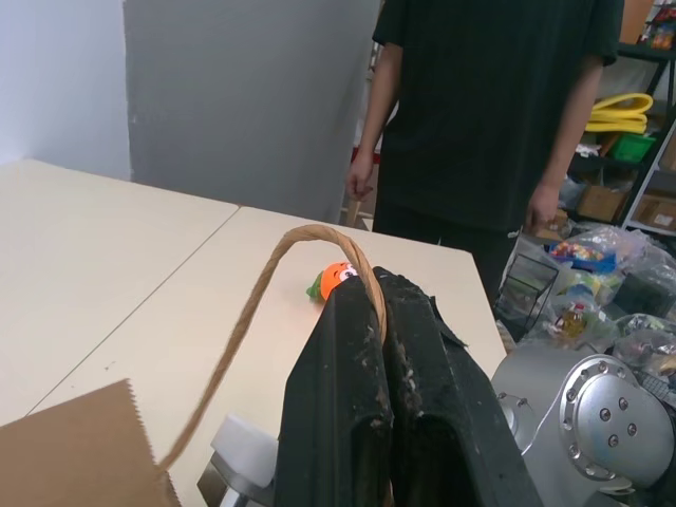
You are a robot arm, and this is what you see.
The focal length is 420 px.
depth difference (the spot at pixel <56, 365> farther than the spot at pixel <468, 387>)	281 millimeters.
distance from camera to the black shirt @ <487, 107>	848 millimeters.
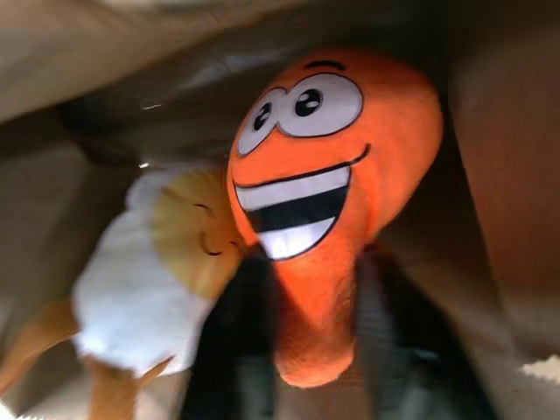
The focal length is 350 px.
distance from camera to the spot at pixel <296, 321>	86 millimeters.
